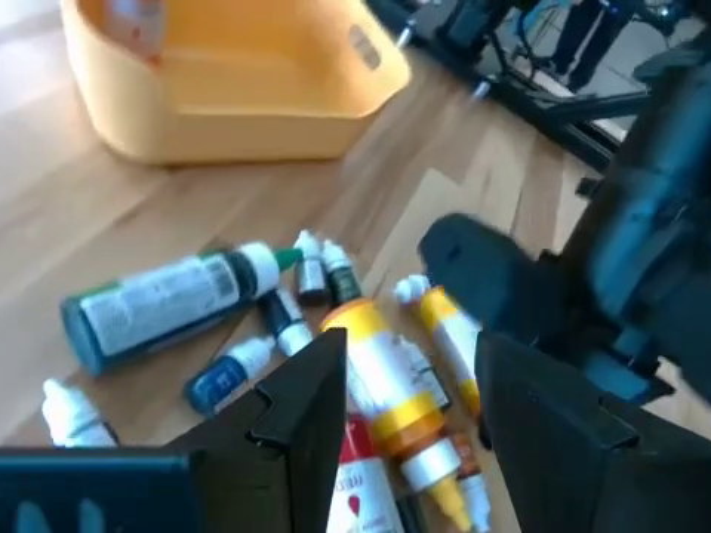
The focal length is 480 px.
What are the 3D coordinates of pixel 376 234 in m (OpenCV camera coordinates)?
(0.016, -0.023, 0.348)

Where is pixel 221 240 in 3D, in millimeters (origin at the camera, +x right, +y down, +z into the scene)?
(-80, -15, 290)

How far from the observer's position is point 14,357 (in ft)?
0.69

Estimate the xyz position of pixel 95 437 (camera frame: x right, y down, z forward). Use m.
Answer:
(-0.100, 0.066, 0.187)

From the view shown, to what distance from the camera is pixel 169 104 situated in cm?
26.6

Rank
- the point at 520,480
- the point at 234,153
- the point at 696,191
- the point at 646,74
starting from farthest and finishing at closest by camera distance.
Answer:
the point at 234,153 → the point at 646,74 → the point at 696,191 → the point at 520,480

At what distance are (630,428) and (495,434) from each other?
0.03m

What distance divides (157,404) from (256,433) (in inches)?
7.17

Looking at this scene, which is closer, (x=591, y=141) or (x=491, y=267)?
(x=491, y=267)

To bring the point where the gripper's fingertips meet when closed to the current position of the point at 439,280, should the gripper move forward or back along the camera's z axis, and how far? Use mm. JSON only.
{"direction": "forward", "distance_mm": 95}

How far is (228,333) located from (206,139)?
12.2 cm

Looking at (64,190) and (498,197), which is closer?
(64,190)

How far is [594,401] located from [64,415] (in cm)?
19.4

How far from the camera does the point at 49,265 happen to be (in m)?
0.24

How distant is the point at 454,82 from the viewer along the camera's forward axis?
22.13 inches

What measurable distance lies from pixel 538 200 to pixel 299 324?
1.059ft

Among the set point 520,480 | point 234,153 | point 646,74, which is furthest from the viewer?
point 234,153

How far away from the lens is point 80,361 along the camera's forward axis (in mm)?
214

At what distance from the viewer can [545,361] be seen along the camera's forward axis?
0.09m

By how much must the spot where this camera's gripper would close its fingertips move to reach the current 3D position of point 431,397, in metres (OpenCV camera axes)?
(0.025, 0.048, 0.139)

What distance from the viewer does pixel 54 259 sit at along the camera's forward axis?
9.55 inches

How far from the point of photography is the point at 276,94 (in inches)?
15.64

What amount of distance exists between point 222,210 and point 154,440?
0.14 metres

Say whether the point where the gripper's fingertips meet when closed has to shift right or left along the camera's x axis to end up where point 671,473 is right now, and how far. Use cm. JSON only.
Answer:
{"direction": "right", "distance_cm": 1.7}

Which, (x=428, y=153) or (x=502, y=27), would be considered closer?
(x=428, y=153)

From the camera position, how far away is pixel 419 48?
572 millimetres

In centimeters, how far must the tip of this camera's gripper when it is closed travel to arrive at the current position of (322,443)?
3.9
